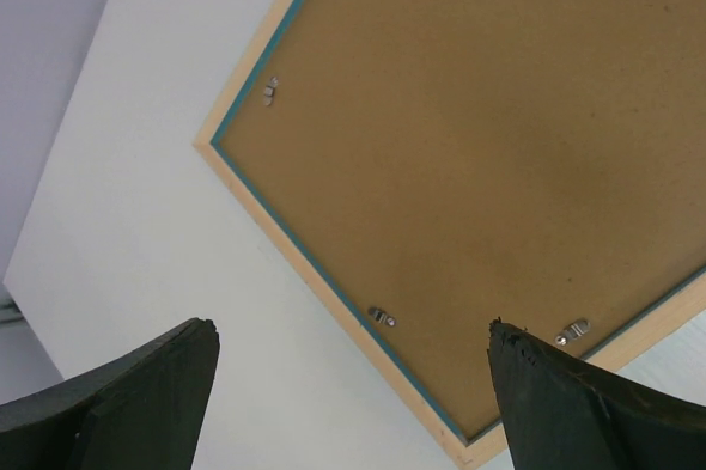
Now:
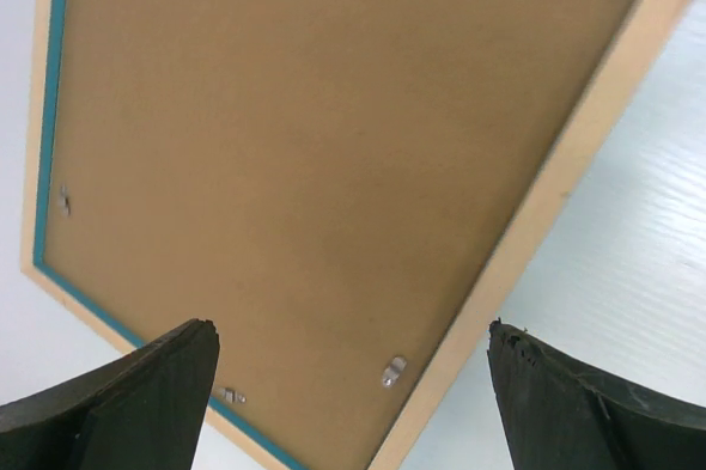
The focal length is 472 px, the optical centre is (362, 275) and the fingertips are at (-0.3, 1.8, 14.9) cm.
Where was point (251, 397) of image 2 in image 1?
[401, 323]
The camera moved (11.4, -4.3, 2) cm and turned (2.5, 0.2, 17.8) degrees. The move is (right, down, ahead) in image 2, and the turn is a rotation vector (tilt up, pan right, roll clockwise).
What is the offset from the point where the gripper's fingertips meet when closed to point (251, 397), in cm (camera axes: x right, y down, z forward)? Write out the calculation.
Match in image 1: (401, 323)
Lens distortion: small
Corrected for the turn = (401, 323) rotated by (-2.5, -0.2, -17.8) degrees = (416, 329)
Parallax in x = 416 - 251 = 165 px
Pixels from centre = 416 - 362 = 54 px
Depth = (focal length * move right - pixels from centre * move ahead) / parallax = (472 * 11.4 - 54 * 2) / 165 = (5380.8 - 108) / 165 = 5272.8 / 165 = 32.0 cm
Right of the camera = (x - centre x) * depth / focal length = (251 - 362) * 32.0 / 472 = -7.5 cm
Down from the camera = (y - centre y) * depth / focal length = (397 - 275) * 32.0 / 472 = 8.3 cm
From the fingertips = (right, down, depth) - fingertips = (-7.5, 8.3, 32.0) - (-0.3, 1.8, 14.9) = (-7.2, 6.5, 17.1) cm
Between the fingers? no
